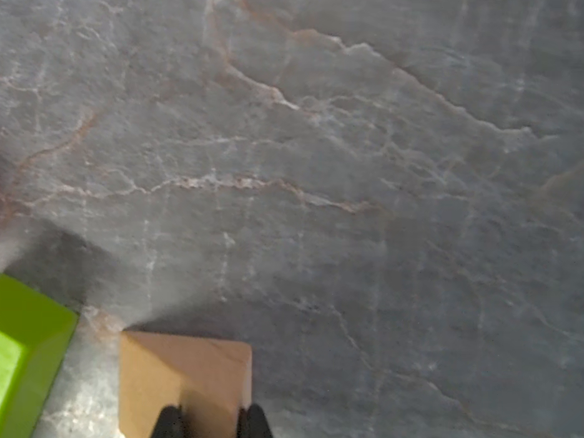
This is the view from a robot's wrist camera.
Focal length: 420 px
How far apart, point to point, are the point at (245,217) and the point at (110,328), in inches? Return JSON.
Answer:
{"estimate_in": 2.1}
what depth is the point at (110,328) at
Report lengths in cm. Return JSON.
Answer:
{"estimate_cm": 12.2}
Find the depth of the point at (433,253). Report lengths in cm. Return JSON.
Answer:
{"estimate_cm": 13.2}
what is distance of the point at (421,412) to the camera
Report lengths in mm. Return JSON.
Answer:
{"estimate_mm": 132}
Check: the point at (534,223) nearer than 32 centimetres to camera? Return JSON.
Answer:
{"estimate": true}
